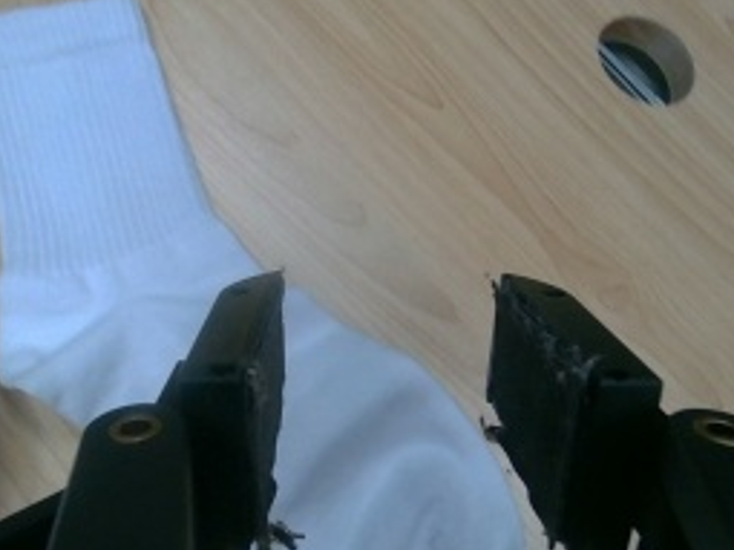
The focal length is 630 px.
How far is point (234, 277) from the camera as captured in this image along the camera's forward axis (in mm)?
222

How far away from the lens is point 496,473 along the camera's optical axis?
0.221 meters

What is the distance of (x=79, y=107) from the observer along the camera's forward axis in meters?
0.229

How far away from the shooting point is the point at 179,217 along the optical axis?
0.224m

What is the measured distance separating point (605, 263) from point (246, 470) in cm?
22.0

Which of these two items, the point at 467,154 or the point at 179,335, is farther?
the point at 467,154

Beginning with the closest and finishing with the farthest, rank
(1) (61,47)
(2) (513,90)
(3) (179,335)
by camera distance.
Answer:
1. (3) (179,335)
2. (1) (61,47)
3. (2) (513,90)

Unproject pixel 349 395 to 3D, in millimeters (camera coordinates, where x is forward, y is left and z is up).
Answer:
(218, 6, -42)

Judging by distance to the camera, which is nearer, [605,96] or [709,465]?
[709,465]

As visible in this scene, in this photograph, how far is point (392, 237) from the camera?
9.53 inches

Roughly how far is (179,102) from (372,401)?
0.136 m

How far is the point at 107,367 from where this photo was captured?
0.660 ft

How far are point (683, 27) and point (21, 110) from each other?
302mm

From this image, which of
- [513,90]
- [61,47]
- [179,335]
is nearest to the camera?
[179,335]

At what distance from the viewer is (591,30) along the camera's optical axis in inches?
11.94

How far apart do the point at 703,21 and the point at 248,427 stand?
33.9cm

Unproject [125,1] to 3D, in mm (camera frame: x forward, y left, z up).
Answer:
(248, 97, 110)

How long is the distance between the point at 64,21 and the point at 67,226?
3.41 inches

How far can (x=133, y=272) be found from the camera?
214mm

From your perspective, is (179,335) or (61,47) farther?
(61,47)

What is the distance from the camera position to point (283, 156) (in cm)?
24.3

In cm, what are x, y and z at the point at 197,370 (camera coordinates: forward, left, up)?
(7.4, 2.0, -1.1)
